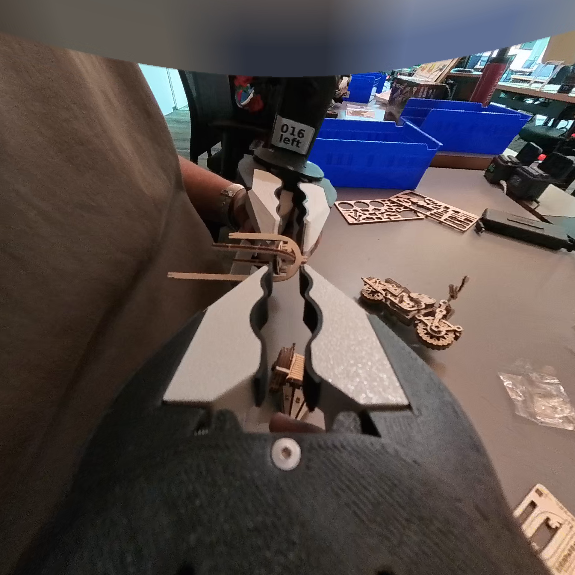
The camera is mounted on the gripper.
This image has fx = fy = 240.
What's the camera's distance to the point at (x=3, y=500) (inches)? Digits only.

4.1

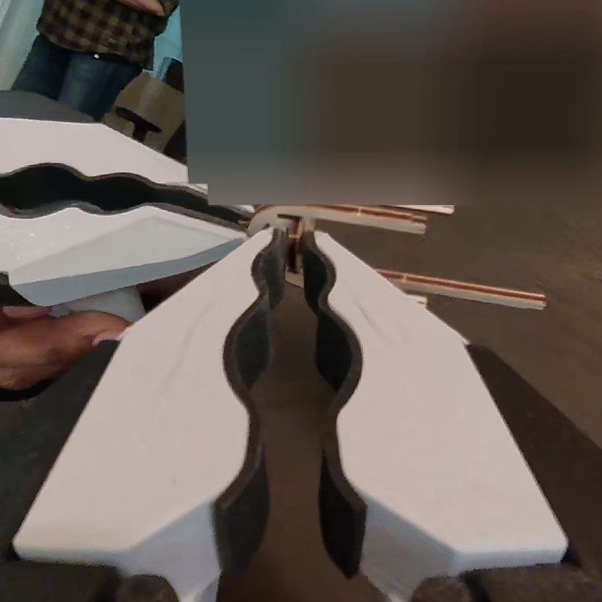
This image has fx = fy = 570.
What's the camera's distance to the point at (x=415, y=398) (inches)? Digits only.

3.3

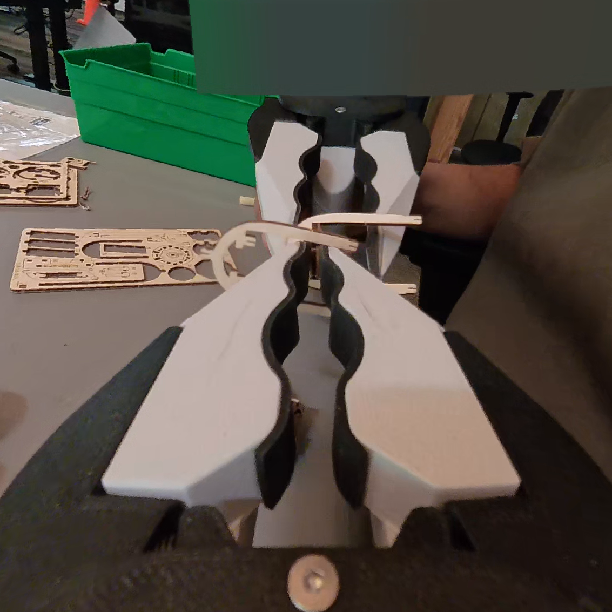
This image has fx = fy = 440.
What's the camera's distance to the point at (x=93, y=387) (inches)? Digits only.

10.3

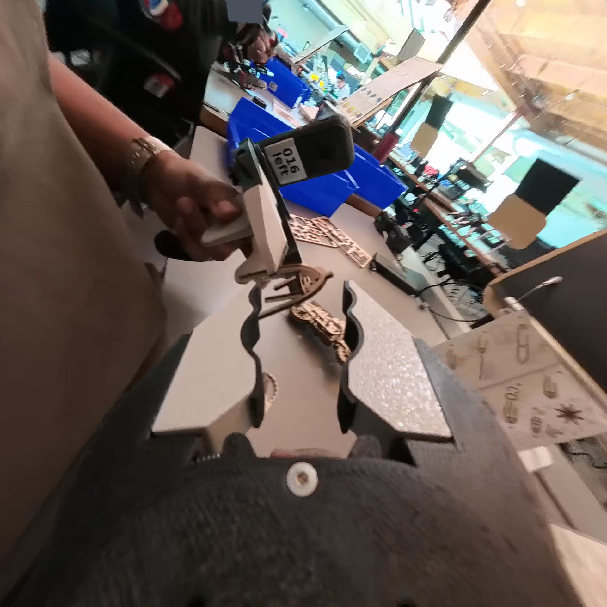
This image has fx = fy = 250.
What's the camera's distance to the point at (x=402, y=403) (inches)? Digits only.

2.7

